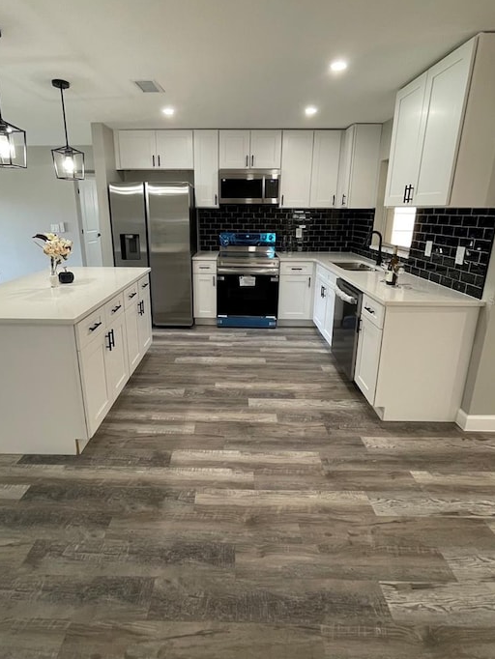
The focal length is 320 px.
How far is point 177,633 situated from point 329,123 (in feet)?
14.4

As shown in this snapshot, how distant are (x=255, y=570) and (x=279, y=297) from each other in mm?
3084

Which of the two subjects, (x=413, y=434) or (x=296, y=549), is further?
(x=413, y=434)

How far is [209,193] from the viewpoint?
13.1 feet

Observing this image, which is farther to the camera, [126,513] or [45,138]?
[45,138]

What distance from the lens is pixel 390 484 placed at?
1.99m

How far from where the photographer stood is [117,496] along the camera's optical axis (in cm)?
182

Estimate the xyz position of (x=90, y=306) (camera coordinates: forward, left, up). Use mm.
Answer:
(1944, 992, 156)

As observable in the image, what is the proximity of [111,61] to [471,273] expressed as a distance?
9.39ft

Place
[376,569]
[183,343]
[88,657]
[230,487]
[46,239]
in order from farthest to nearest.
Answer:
[183,343] → [46,239] → [230,487] → [376,569] → [88,657]

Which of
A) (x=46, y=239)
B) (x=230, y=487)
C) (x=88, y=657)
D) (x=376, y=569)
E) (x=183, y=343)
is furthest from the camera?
(x=183, y=343)

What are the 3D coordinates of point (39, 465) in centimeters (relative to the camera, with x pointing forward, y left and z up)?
(199, 129, -82)

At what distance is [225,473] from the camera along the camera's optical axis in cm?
200

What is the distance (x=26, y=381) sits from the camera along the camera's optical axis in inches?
74.4

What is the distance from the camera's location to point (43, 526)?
1.63 m

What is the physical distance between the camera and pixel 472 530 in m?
1.76

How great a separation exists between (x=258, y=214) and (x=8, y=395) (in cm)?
359

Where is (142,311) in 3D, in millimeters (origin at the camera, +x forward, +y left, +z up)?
(3148, 1064, 203)

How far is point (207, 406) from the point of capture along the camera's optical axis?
2615 mm

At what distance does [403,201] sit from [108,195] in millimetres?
3262

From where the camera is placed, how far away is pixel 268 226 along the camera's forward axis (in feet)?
14.6

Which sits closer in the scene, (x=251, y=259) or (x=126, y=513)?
(x=126, y=513)

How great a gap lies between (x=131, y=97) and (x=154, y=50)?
3.12 feet
